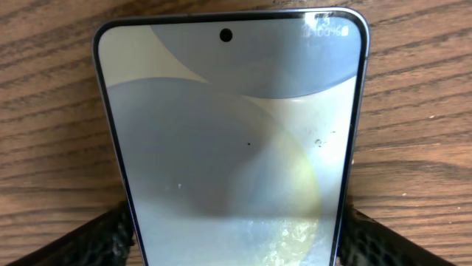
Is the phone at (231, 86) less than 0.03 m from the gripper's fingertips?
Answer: No
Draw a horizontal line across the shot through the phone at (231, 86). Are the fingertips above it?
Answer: No
